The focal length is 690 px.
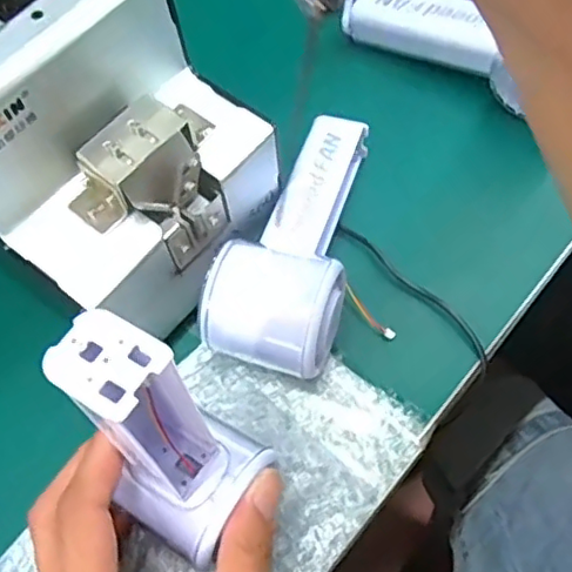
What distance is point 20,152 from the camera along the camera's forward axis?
1.016 ft

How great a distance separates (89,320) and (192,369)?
0.154 m

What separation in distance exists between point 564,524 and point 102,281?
15.62 inches

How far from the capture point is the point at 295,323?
0.317 meters

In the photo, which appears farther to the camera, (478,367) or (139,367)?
(478,367)

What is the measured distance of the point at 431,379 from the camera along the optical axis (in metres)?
0.354

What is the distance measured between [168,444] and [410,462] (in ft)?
0.396

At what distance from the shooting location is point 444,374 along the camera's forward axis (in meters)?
0.353

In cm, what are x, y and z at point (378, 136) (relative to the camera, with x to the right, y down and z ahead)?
(5.7, -9.2, 43.0)

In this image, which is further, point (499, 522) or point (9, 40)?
point (499, 522)

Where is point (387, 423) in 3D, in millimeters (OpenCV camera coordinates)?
(50, 67, 338)

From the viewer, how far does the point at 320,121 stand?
397mm

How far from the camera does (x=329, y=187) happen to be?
36.9 cm

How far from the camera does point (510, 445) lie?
0.557 m

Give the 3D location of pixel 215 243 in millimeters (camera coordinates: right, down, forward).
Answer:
(-35, -21, 348)

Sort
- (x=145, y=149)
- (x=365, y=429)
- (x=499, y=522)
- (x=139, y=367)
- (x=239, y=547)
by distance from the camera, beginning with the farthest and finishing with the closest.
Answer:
(x=499, y=522) > (x=365, y=429) > (x=145, y=149) > (x=239, y=547) > (x=139, y=367)

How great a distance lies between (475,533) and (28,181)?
1.400ft

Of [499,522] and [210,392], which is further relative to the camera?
[499,522]

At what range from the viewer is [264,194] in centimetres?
35.8

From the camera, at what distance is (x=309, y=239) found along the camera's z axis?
34.6 centimetres

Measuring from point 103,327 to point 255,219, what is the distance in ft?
0.535

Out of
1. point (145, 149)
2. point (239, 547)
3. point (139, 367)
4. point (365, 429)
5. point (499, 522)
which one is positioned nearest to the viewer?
point (139, 367)

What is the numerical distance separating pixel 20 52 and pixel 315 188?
155mm
